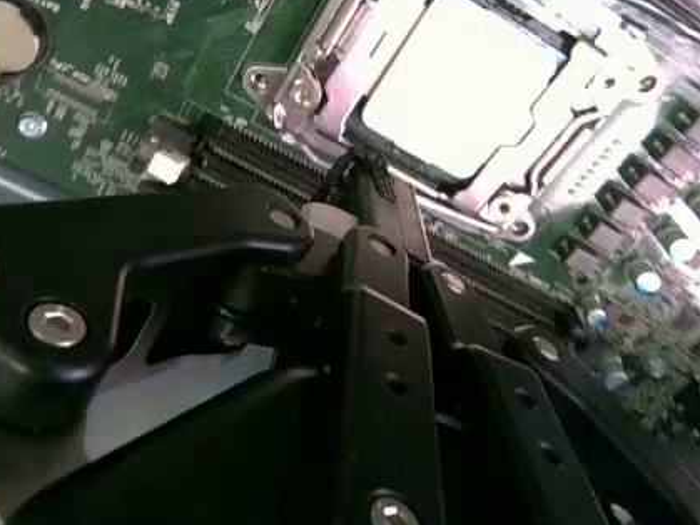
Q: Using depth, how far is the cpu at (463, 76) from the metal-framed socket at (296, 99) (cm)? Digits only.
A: 5
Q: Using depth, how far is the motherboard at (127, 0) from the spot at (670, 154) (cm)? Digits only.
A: 16
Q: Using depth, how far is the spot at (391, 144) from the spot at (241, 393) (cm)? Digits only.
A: 12
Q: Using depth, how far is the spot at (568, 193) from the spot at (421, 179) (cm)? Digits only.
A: 5
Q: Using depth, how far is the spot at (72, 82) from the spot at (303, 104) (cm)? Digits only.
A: 7
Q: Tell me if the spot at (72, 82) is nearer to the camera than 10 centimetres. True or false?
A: False
